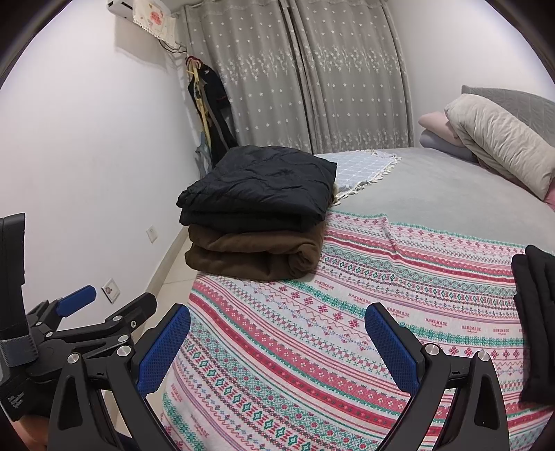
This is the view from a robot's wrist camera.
From this vantage point, how far off is the spot at pixel 396,195, in mm? A rough figure will do. -> 632
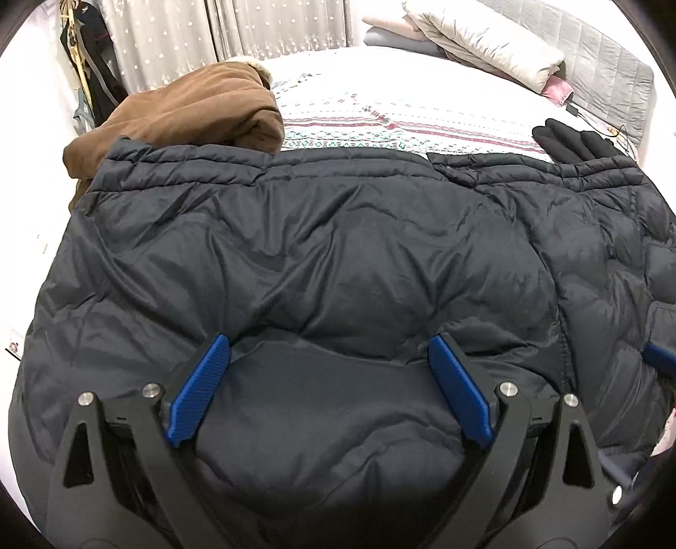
From this vantage point, how far off is the spot at pixel 340,337, in mm? A rough figure will do. -> 114
